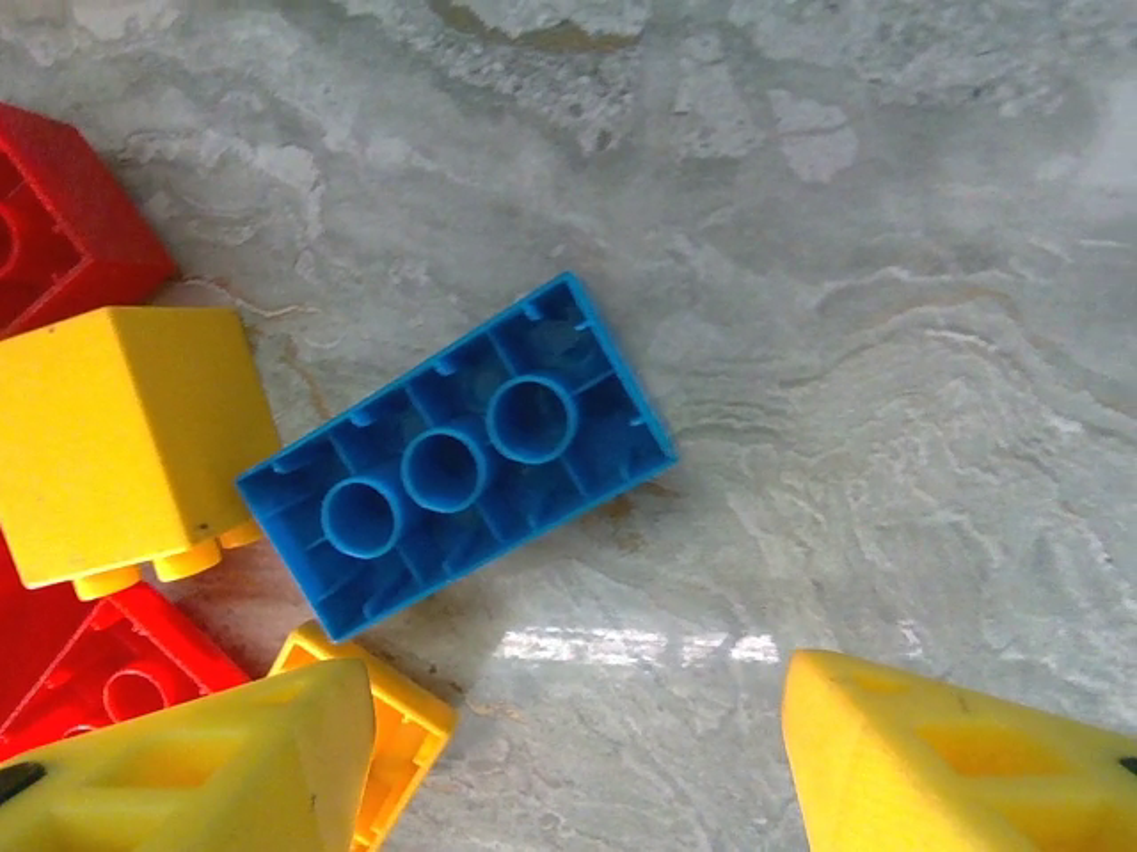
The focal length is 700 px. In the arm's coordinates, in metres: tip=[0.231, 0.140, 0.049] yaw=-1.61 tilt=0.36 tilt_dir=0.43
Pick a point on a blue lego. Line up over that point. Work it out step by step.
Blue lego: pixel (526, 425)
Where the gripper would land: (611, 592)
Offset right in the image ≈ -0.010 m
Offset up in the image ≈ 0.035 m
Image right, in the arm's axes = (cos(yaw), sin(yaw)) = (cos(-1.61), sin(-1.61)) = (-0.039, -0.999)
Image up, in the arm's axes = (-sin(yaw), cos(yaw)) = (0.999, -0.039)
Move = offset right × image right + offset up × image up = -0.010 × (-0.039, -0.999) + 0.035 × (0.999, -0.039) = (0.035, 0.009) m
New position = tip + move = (0.231, 0.140) + (0.035, 0.009) = (0.266, 0.149) m
Length of the move = √(0.035² + 0.009²) = 0.036 m
Lined up already (within 0.02 m)? 0.036 ≥ 0.02, so no
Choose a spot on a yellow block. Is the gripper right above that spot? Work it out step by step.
Yellow block: pixel (416, 723)
Where the gripper would land: (611, 592)
Offset right in the image ≈ -0.030 m
Offset up in the image ≈ -0.015 m
Image right, in the arm's axes = (cos(yaw), sin(yaw)) = (cos(-1.61), sin(-1.61)) = (-0.039, -0.999)
Image up, in the arm's axes = (-sin(yaw), cos(yaw)) = (0.999, -0.039)
Move = offset right × image right + offset up × image up = -0.030 × (-0.039, -0.999) + (-0.015) × (0.999, -0.039) = (-0.014, 0.031) m
New position = tip + move = (0.231, 0.140) + (-0.014, 0.031) = (0.217, 0.171) m
Length of the move = √((-0.014)² + 0.031²) = 0.034 m
Lined up (within 0.02 m)? 0.034 ≥ 0.02, so no
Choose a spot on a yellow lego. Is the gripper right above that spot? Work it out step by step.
Yellow lego: pixel (135, 407)
Where the gripper would land: (611, 592)
Offset right in the image ≈ -0.067 m
Offset up in the image ≈ 0.039 m
Image right, in the arm's axes = (cos(yaw), sin(yaw)) = (cos(-1.61), sin(-1.61)) = (-0.039, -0.999)
Image up, in the arm's axes = (-sin(yaw), cos(yaw)) = (0.999, -0.039)
Move = offset right × image right + offset up × image up = -0.067 × (-0.039, -0.999) + 0.039 × (0.999, -0.039) = (0.042, 0.065) m
New position = tip + move = (0.231, 0.140) + (0.042, 0.065) = (0.273, 0.205) m
Length of the move = √(0.042² + 0.065²) = 0.077 m
Lined up (within 0.02 m)? 0.077 ≥ 0.02, so no
